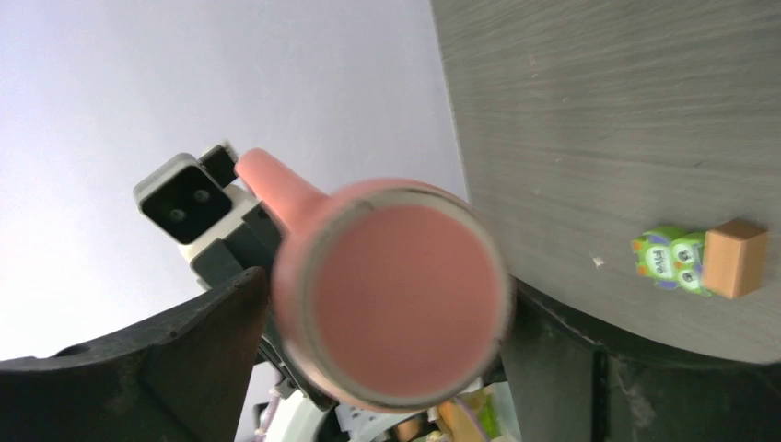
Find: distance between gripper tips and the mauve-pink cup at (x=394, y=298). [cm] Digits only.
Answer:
5.0
